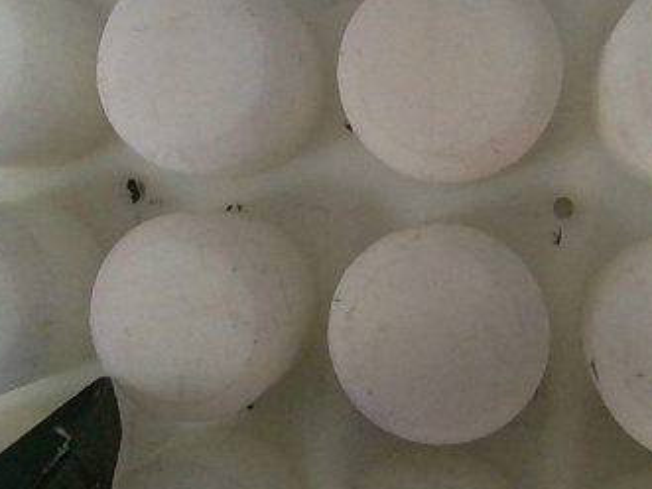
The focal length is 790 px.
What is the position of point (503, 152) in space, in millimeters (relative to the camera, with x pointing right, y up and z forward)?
(20, 10, 87)

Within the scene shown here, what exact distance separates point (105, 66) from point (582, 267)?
0.06 m

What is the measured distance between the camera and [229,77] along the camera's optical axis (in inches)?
3.64

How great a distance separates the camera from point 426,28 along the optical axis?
0.09 meters

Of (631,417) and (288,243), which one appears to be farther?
(288,243)

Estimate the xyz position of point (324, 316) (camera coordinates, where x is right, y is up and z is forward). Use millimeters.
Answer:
(0, -10, 106)

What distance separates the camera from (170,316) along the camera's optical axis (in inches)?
3.70

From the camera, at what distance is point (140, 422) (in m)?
0.11

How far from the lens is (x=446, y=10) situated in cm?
8.6

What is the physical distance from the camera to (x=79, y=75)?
105 millimetres

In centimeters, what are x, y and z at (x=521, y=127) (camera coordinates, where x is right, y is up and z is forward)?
(2.2, 1.3, 8.6)

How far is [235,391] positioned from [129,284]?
18 millimetres

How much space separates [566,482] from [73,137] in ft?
0.26

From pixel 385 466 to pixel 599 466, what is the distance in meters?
0.03

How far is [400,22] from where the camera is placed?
87 millimetres

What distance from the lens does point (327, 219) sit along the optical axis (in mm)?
105

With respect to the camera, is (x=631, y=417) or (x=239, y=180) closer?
(x=631, y=417)

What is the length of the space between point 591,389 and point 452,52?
0.155ft

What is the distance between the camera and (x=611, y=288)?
0.09 m
